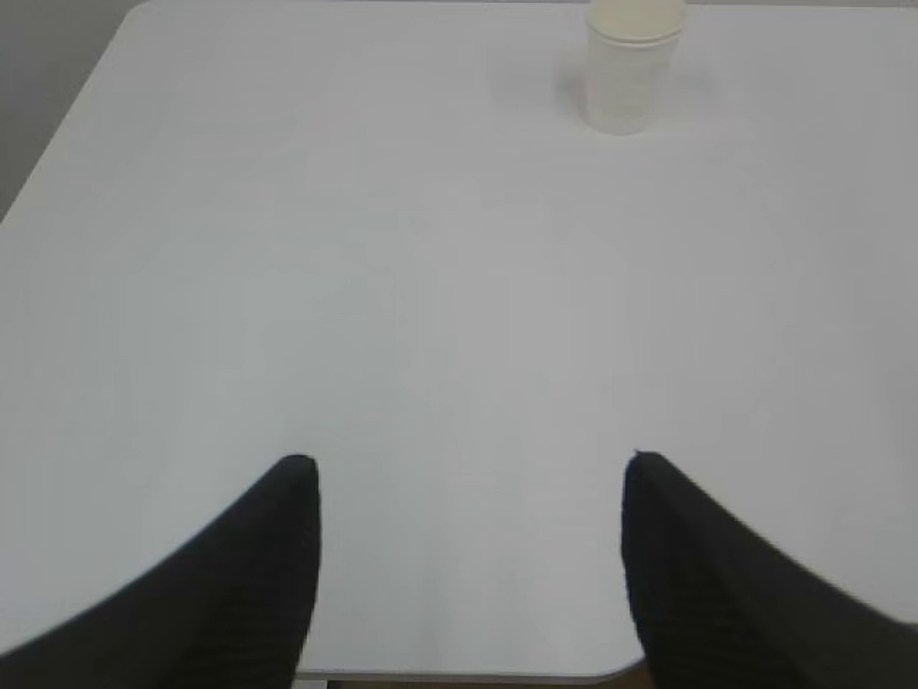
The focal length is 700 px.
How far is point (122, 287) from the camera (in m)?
0.469
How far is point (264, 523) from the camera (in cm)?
9.6
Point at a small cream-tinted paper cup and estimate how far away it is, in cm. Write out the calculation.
Location: (633, 35)
Opposite edges: (587, 67), (667, 67)
Apparent size = 667 - 587 = 80 px
Real size ~ 5.8 cm
Depth = focal length * real size / apparent size = 700 * 5.8 / 80 = 50.8 cm
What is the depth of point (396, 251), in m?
0.487
